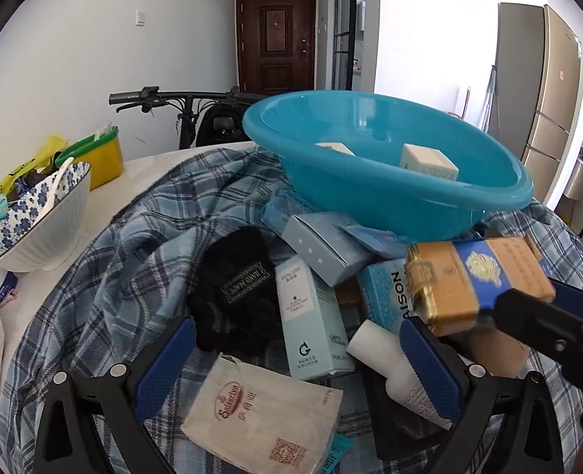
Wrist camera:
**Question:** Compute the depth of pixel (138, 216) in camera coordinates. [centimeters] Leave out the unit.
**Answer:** 19.4

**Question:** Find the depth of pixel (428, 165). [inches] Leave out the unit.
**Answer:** 9.5

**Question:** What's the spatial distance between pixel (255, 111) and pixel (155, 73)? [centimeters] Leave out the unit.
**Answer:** 151.6

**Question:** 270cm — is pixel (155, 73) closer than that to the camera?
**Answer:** yes

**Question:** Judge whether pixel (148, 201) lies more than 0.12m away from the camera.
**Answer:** yes

